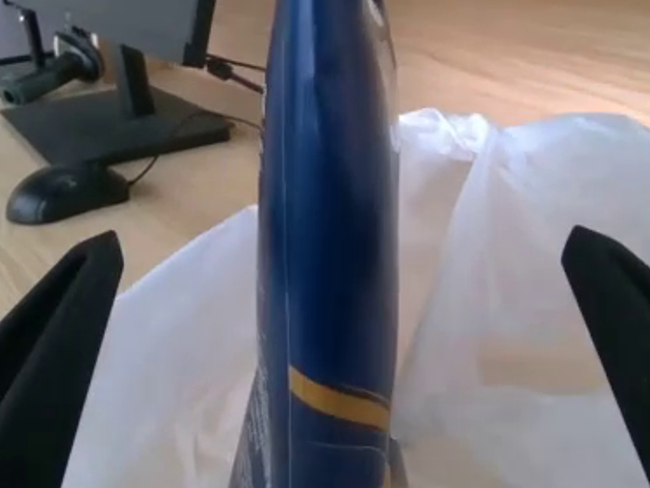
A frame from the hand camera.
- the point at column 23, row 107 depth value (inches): 25.6
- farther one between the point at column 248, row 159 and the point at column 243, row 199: point at column 248, row 159
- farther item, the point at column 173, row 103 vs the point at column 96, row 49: point at column 96, row 49
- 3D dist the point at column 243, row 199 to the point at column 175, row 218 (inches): 2.6
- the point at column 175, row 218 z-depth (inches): 16.5
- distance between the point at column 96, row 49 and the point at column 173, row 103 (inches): 7.9
